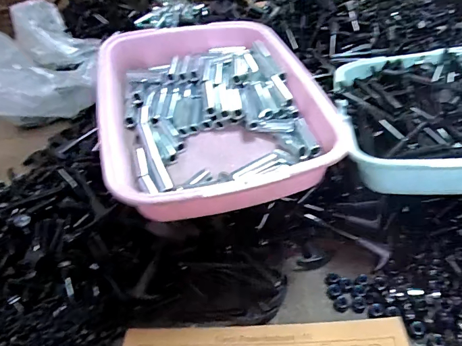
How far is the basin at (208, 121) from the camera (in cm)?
45.2
